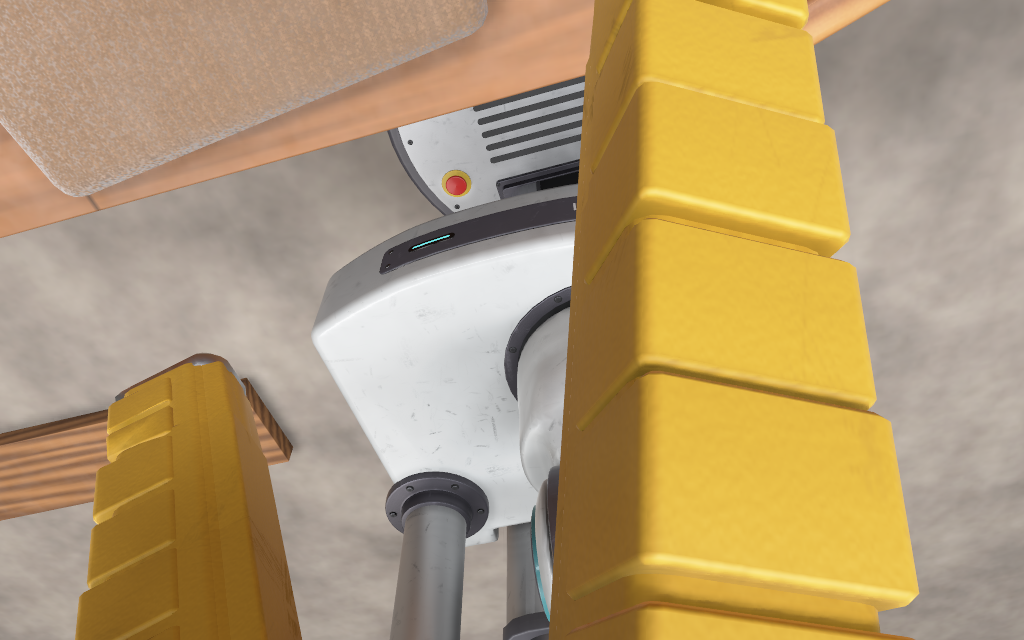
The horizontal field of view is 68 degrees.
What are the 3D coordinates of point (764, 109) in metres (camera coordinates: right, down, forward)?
(0.020, -0.017, 0.061)

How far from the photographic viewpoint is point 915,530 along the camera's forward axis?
2151 millimetres

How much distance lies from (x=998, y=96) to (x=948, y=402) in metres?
0.789

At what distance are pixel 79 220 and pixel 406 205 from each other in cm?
66.6

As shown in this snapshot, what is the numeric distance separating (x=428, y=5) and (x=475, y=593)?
2.167 meters

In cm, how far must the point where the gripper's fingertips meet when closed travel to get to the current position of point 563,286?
37.6

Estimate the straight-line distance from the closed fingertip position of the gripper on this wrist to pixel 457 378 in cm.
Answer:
43.0

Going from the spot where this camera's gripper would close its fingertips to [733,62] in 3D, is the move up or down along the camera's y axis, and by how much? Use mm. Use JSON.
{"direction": "up", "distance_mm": 19}

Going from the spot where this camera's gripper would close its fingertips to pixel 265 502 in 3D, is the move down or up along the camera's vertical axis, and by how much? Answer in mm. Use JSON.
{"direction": "down", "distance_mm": 33}

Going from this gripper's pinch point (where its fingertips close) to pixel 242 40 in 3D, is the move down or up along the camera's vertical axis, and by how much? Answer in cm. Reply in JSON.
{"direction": "up", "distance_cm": 16.1}

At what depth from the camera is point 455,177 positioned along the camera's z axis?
1190 mm

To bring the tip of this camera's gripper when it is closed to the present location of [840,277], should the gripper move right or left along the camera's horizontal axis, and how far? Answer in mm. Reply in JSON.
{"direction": "right", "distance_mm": 20}

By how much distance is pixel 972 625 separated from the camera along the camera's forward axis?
2.455 meters

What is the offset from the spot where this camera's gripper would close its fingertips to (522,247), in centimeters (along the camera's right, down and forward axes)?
(0.4, -4.5, 35.9)

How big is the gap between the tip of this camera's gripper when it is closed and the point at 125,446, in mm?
74

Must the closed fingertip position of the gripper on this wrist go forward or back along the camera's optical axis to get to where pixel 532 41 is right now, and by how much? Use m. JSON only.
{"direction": "forward", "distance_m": 0.338}

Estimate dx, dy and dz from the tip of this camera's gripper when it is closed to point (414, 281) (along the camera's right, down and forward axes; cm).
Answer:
(-6.9, -2.3, 37.3)

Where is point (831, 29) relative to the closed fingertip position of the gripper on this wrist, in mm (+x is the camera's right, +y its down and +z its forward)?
(186, -168, 305)

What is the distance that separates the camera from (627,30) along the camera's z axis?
0.220 feet

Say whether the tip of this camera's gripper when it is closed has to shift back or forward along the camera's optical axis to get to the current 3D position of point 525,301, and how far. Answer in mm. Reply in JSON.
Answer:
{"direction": "forward", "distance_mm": 382}
